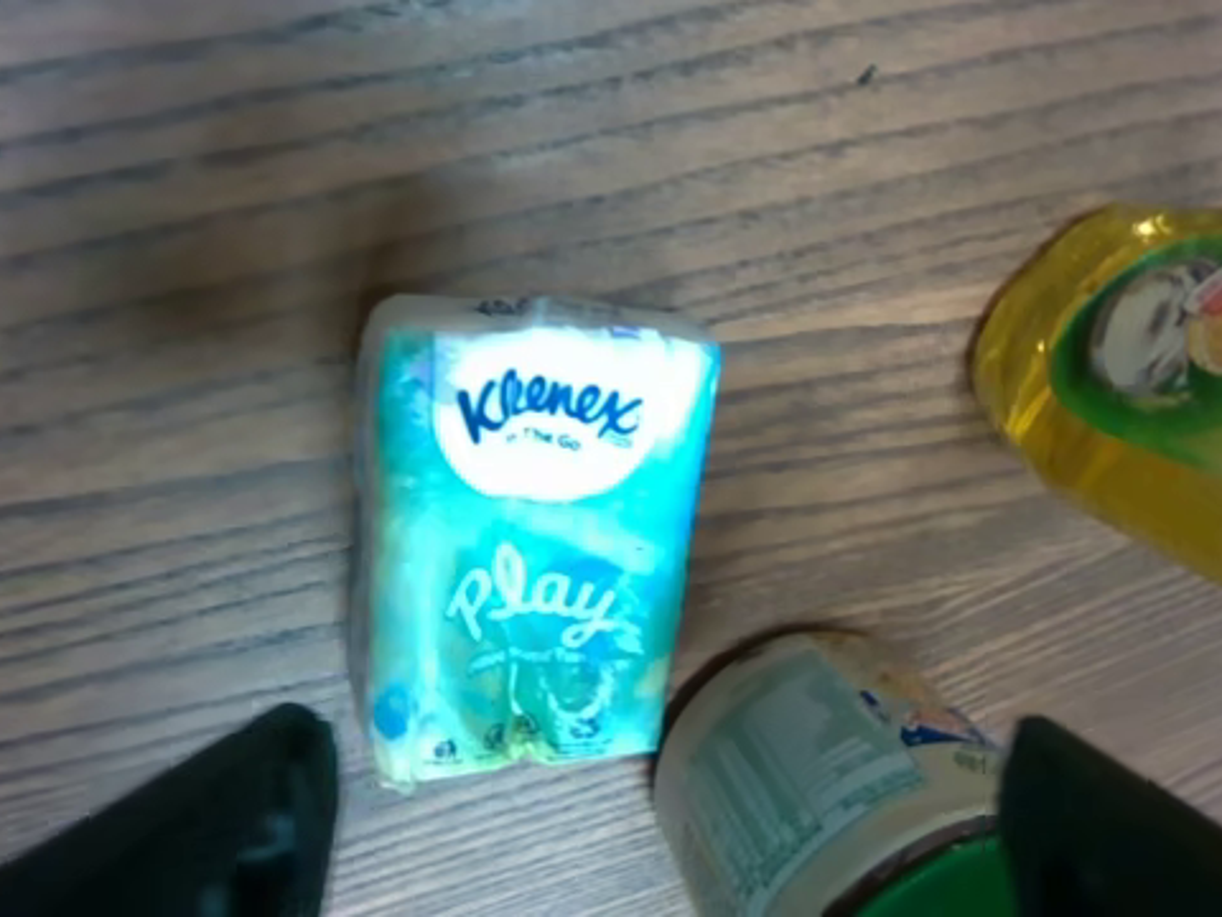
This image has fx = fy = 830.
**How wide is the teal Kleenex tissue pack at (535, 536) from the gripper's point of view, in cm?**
5.0cm

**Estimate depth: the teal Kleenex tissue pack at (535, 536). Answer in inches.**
4.7in

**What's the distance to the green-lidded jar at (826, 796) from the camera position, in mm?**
137mm

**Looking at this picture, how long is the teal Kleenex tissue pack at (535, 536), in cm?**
7.2cm

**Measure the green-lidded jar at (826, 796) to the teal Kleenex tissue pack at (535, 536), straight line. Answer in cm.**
6.6cm

